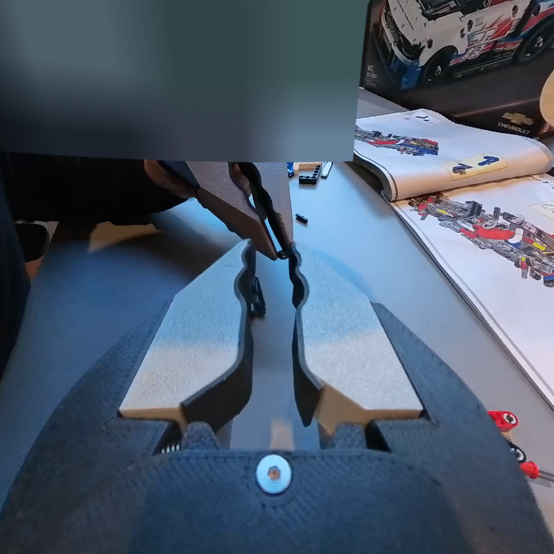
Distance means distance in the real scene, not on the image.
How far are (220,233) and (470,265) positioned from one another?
23.9 cm

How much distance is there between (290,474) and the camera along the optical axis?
5.1 centimetres

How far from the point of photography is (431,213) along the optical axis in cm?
30.6

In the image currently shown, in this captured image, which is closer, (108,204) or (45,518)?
(45,518)

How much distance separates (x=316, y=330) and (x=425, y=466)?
0.039 meters

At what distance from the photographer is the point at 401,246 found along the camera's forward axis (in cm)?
28.1

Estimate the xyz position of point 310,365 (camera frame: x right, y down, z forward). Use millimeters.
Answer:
(8, 22, 74)

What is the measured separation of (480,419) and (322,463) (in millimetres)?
37

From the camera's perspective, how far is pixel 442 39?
0.470m

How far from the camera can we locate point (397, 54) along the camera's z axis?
21.63 inches

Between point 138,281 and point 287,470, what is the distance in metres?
0.261

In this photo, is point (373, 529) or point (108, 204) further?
point (108, 204)

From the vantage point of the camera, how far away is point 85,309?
0.253 meters

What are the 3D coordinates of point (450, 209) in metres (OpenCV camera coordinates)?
(0.181, -0.071, 0.308)

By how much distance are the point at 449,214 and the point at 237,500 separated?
33.0 cm

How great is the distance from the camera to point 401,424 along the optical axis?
6.3 cm

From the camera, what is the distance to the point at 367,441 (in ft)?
0.209

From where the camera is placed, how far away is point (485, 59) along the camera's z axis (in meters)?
0.428

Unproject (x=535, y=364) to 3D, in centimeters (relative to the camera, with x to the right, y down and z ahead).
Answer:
(16.4, 5.5, 19.0)
